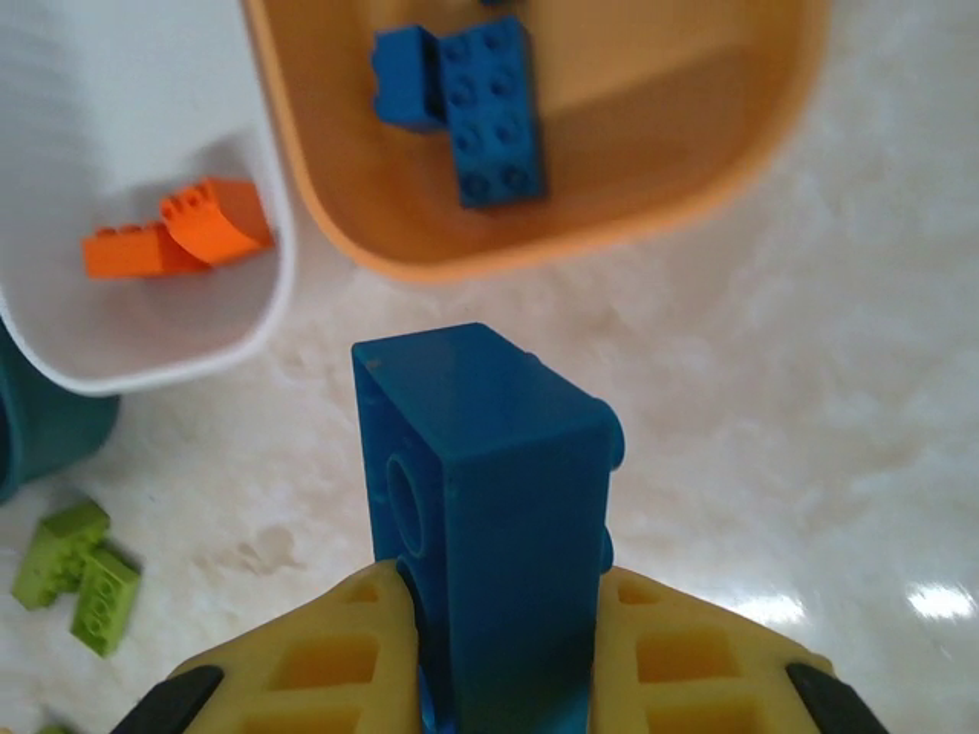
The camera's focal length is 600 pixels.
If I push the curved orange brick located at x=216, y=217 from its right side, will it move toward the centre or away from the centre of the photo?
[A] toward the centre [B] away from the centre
[B] away from the centre
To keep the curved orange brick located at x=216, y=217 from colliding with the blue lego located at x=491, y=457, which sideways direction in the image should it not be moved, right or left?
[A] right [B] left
[A] right
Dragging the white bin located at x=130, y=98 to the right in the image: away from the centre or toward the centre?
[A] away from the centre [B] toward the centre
[B] toward the centre
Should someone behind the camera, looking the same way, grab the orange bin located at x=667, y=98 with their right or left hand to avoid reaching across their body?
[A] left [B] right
[B] right
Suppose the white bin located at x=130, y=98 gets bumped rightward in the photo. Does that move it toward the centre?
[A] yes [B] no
[A] yes
